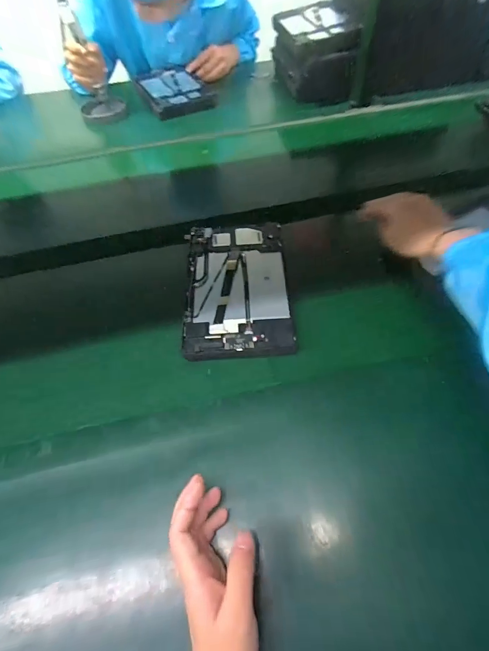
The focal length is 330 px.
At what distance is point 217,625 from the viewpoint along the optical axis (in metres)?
0.235

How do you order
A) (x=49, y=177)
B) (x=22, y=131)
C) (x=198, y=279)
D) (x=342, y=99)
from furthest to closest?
(x=49, y=177) → (x=22, y=131) → (x=342, y=99) → (x=198, y=279)

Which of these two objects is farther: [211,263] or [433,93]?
[433,93]

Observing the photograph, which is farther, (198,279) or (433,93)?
(433,93)

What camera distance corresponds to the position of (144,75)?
945 mm

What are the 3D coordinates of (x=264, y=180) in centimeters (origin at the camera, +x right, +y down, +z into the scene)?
(5.6, -41.5, 93.7)

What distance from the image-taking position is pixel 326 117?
33.32 inches

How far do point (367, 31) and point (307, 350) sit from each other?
75.5 centimetres

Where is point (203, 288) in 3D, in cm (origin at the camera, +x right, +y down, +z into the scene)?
(-6.1, -5.5, 48.3)

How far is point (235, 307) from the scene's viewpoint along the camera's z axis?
45.9cm

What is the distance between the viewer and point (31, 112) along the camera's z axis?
95.1cm

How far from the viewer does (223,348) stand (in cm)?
42.1

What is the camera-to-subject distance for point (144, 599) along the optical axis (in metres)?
0.304

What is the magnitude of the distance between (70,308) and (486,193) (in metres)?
0.983

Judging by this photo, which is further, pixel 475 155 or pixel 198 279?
pixel 475 155

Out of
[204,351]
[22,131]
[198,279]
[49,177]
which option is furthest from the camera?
[49,177]

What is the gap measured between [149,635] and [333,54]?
1.054m

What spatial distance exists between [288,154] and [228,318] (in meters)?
0.667

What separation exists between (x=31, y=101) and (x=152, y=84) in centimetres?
36.3

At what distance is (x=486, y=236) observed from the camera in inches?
13.14

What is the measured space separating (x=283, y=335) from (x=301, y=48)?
732 mm

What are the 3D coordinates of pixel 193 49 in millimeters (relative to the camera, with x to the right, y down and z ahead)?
(-144, -782, 926)

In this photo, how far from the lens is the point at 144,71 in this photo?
0.937m
